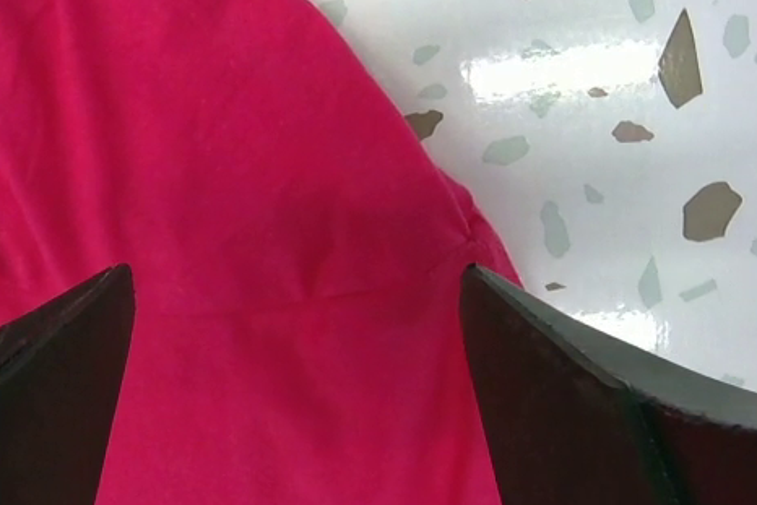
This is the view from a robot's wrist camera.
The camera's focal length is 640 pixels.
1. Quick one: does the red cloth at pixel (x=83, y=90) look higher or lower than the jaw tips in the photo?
The red cloth at pixel (x=83, y=90) is higher in the photo.
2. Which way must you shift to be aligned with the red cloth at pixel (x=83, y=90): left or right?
The answer is left.
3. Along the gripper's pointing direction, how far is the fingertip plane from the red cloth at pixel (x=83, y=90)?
About 0.078 m along the axis.
